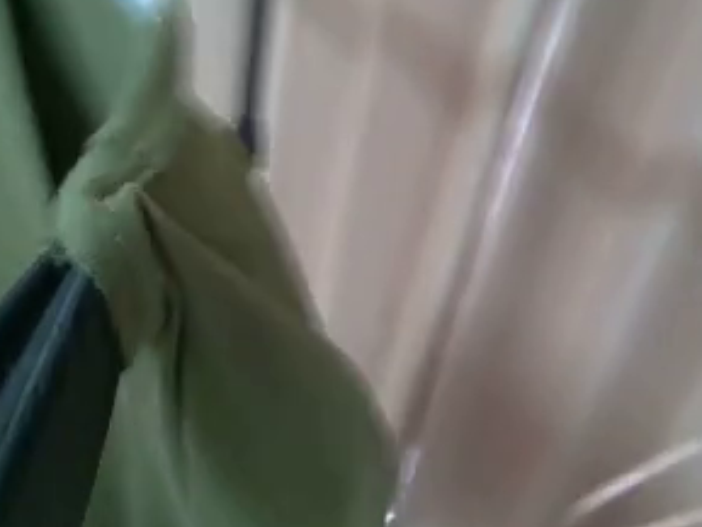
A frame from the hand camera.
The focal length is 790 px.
Between the spot at (700, 329) and the spot at (579, 479), the one lying at greater depth is the spot at (579, 479).
Taking depth into account, the spot at (579, 479) and the spot at (620, 76) are 455 mm apart.
The spot at (700, 329) and the spot at (341, 256) sit about 433 mm from each other.
